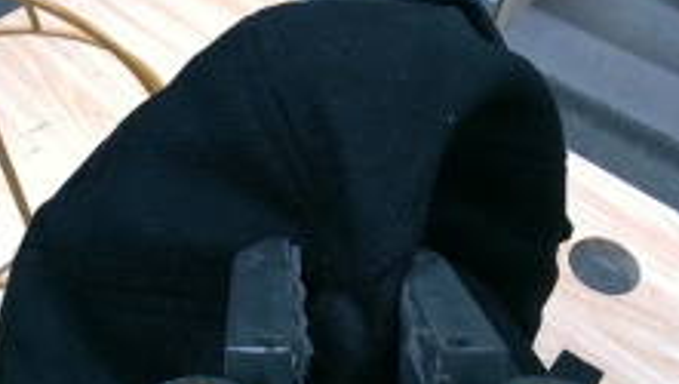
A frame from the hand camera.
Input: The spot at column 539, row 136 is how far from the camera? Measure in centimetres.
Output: 16.3 cm
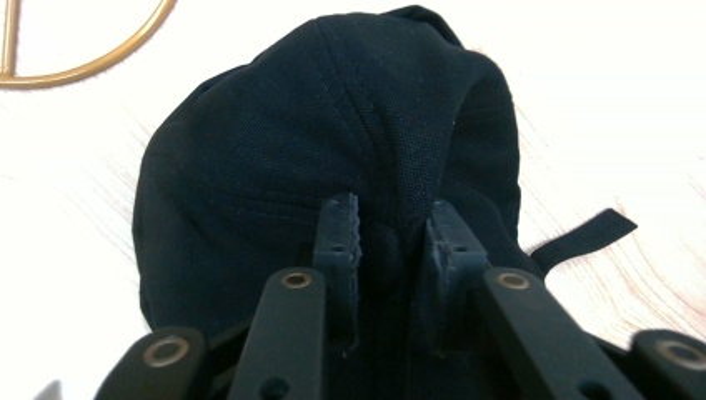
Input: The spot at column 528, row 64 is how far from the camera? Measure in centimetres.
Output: 20.6 cm
